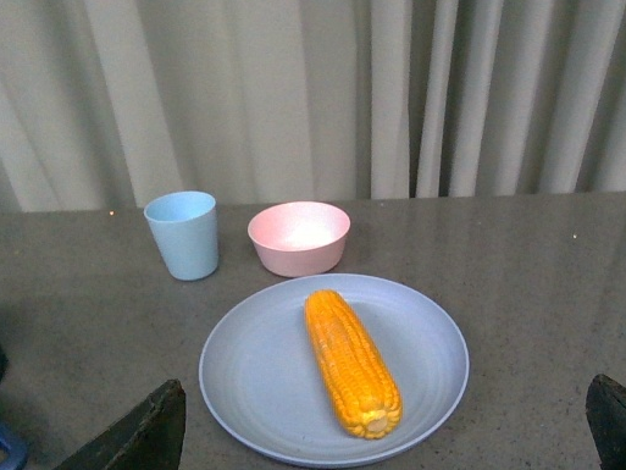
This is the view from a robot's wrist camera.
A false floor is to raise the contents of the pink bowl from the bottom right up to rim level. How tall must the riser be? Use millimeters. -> 40 mm
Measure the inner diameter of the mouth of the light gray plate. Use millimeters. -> 208 mm
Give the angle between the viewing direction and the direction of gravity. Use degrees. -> 62 deg
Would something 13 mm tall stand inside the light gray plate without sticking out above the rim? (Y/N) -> Y
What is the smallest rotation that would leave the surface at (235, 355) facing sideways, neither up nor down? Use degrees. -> 61 deg
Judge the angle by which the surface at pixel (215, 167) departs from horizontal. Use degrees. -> 90 deg
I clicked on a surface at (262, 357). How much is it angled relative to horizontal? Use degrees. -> 5 deg
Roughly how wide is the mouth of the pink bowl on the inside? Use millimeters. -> 111 mm
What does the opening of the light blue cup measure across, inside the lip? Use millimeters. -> 71 mm
